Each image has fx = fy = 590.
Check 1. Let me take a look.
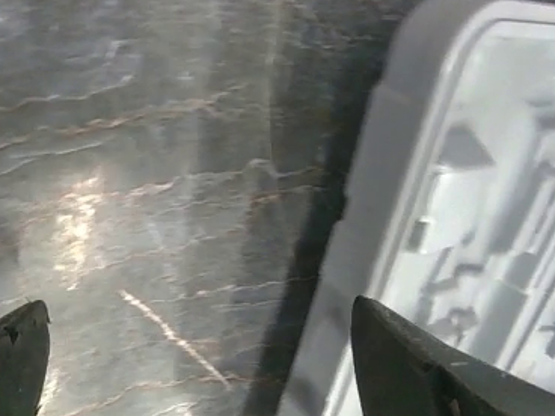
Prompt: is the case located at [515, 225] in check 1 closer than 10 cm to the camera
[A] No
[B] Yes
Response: [A]

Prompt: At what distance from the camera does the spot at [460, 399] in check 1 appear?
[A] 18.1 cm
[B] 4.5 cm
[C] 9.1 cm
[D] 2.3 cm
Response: [C]

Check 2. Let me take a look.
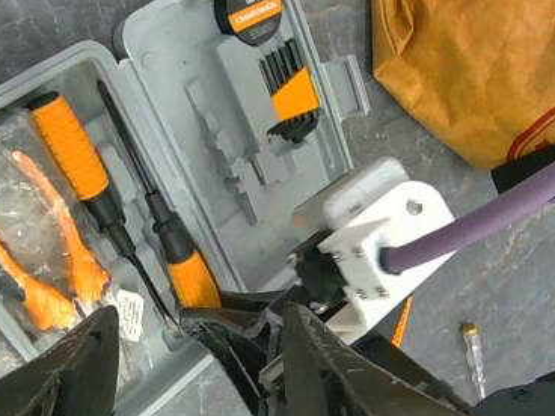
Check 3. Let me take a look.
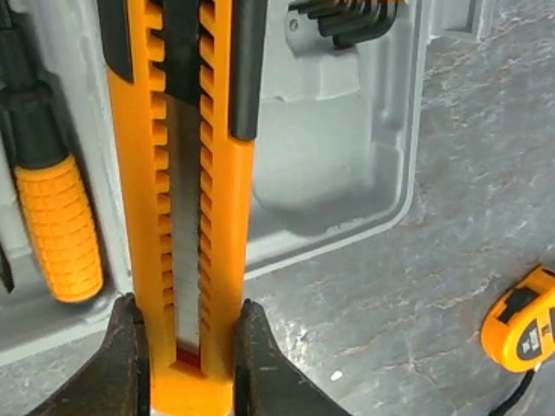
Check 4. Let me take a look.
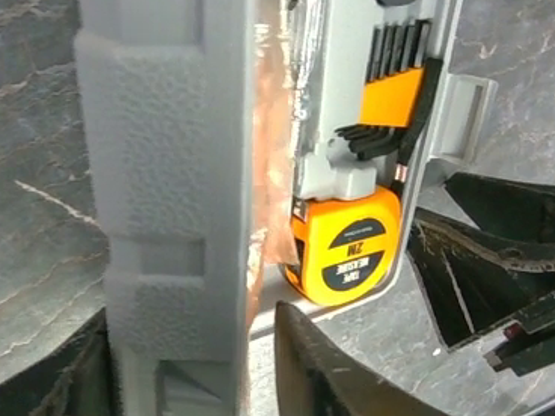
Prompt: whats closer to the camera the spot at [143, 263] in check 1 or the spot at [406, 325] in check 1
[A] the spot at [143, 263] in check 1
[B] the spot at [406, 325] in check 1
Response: [B]

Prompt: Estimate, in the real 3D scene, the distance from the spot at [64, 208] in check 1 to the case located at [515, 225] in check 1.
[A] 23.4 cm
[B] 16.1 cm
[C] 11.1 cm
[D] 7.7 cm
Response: [B]

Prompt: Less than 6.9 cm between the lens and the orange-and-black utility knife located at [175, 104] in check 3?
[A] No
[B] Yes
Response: [A]

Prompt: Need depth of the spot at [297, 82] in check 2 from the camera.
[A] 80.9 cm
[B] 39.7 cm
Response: [B]

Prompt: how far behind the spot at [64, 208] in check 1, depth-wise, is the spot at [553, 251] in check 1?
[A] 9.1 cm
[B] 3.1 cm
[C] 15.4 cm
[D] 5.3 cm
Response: [A]

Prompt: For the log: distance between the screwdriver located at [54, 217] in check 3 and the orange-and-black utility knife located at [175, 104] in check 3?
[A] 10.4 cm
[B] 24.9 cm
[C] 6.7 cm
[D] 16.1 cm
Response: [A]

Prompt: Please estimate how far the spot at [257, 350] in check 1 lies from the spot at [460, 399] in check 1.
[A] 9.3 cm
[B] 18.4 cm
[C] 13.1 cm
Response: [C]

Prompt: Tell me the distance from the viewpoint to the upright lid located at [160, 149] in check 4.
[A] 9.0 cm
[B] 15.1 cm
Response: [A]

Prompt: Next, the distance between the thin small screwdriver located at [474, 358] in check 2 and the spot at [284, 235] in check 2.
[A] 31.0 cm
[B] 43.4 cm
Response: [A]

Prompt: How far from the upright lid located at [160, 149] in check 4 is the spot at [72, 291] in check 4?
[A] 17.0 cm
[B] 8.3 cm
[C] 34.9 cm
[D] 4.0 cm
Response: [A]

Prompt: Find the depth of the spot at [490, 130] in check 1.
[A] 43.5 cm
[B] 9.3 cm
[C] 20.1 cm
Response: [C]

